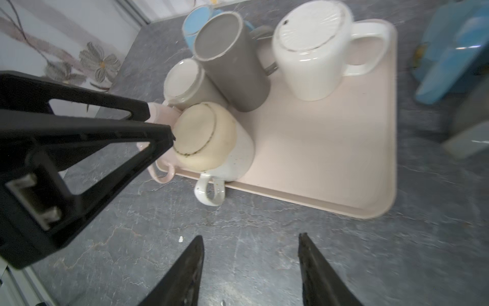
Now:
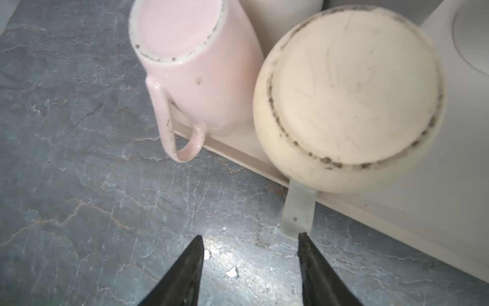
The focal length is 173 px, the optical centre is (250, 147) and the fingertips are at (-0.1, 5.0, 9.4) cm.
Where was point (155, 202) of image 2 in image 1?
[154, 215]
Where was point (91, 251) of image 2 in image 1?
[120, 256]
